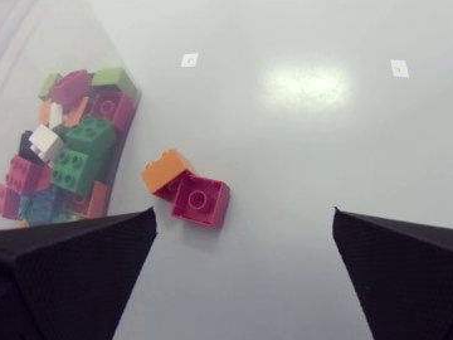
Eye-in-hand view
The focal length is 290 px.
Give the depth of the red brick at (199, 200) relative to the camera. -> Close to 197 millimeters.
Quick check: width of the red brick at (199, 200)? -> That'd be about 37 millimeters.
